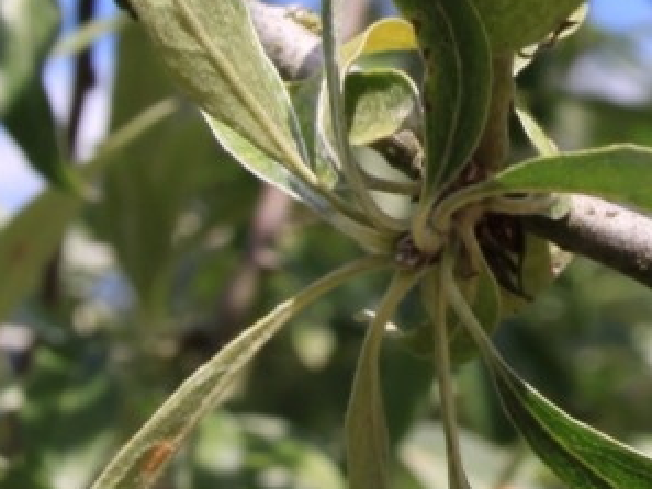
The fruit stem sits 33 cm from the camera.
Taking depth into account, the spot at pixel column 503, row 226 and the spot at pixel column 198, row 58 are 4 cm apart.
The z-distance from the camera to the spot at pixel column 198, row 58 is 31 cm.
